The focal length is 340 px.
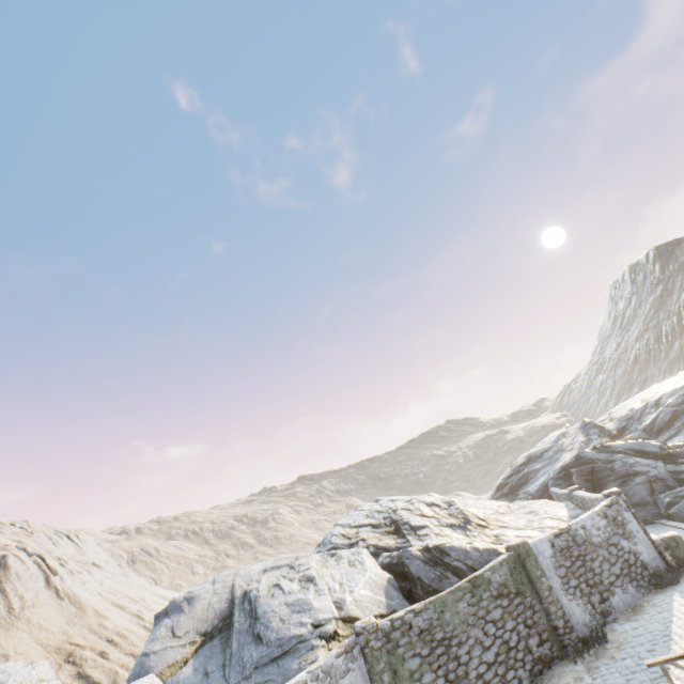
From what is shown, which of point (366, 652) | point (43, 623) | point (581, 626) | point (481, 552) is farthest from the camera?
point (43, 623)

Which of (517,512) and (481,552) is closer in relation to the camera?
(481,552)

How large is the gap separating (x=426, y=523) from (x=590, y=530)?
861 centimetres

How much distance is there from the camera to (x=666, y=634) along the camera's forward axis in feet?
33.2

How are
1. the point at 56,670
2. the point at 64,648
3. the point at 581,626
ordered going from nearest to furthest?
the point at 581,626
the point at 56,670
the point at 64,648

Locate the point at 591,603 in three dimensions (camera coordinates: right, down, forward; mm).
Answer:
(8785, 9199, 12039)

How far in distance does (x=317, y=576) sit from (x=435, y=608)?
4986mm

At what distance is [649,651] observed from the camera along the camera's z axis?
9703mm

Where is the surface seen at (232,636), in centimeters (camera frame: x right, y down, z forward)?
(-372, 999, 1161)

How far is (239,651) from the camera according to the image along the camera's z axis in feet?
35.8

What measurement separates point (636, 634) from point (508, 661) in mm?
4130

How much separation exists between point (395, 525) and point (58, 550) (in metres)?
38.7

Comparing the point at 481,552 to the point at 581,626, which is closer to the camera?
the point at 581,626

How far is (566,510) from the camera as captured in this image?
20.2m

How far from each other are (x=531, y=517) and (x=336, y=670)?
1632cm

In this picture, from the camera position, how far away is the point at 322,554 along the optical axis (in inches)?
641

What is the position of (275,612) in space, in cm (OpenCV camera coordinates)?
(-230, 934, 1179)

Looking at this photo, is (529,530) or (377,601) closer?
(377,601)

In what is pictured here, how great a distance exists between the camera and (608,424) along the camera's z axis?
1357 inches

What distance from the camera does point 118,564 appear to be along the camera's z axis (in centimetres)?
5966

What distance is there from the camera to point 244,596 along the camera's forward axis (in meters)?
13.8

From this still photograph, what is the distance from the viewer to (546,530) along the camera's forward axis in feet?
59.1

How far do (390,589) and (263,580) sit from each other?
522cm
